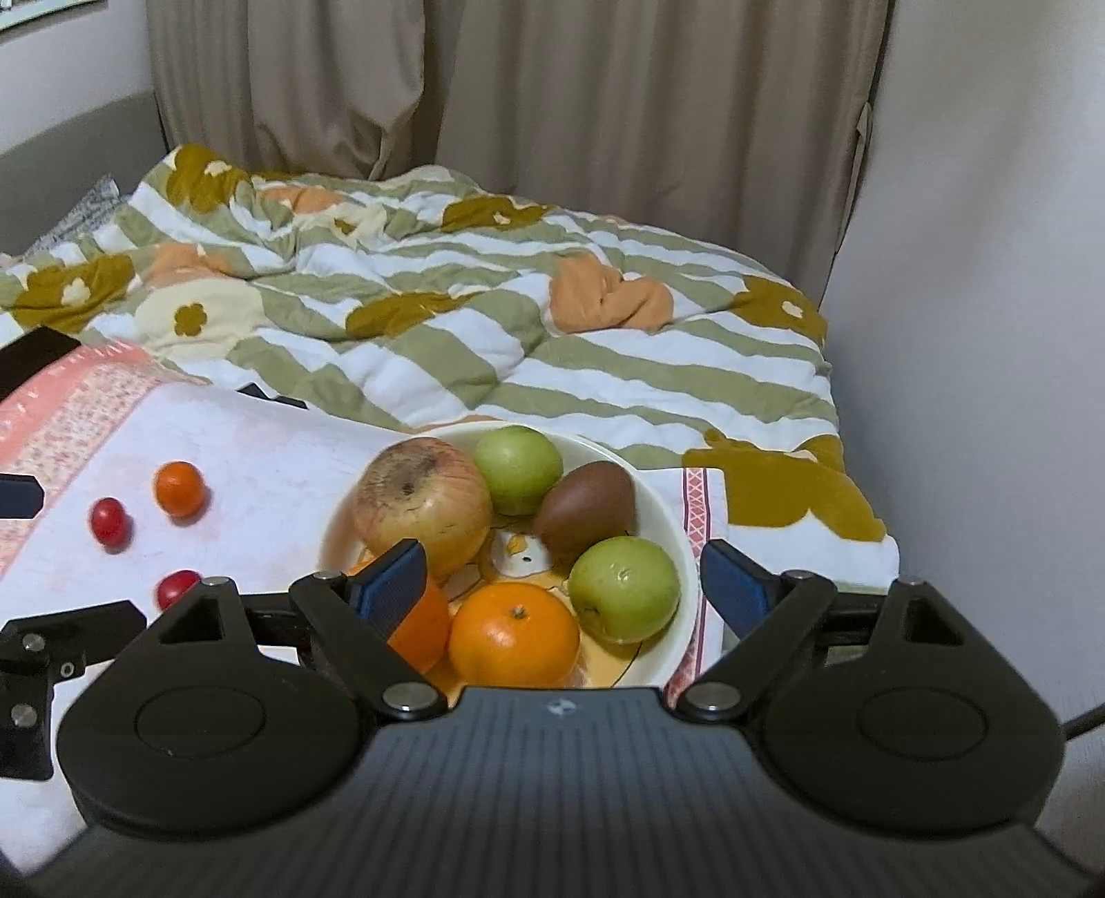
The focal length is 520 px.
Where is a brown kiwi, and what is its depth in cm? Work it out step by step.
Position in the image: (588, 508)
Endpoints: (538, 539), (634, 485)
Apparent size = √((634 - 538)² + (539 - 485)²) = 110 px
Actual size ≈ 5.9 cm
Distance = focal length · actual size / apparent size = 520 · 5.9 / 110 = 27.9 cm
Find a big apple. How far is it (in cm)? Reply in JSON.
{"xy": [422, 508], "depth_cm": 23.4}
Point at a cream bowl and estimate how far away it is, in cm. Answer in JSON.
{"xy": [674, 532], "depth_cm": 27.8}
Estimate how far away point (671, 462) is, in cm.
53.2
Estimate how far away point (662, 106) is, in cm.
108.4
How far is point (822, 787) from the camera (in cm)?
3.8
